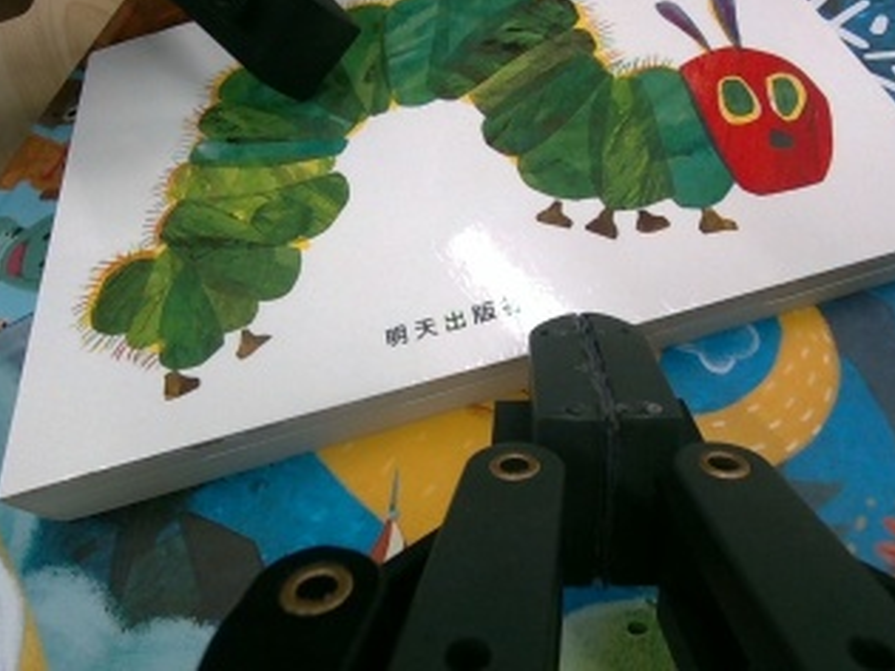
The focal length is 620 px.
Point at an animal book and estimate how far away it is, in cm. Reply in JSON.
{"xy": [635, 154], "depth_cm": 11.3}
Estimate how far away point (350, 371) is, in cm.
9.5
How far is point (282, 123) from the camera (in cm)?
13.8
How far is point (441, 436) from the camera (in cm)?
11.1
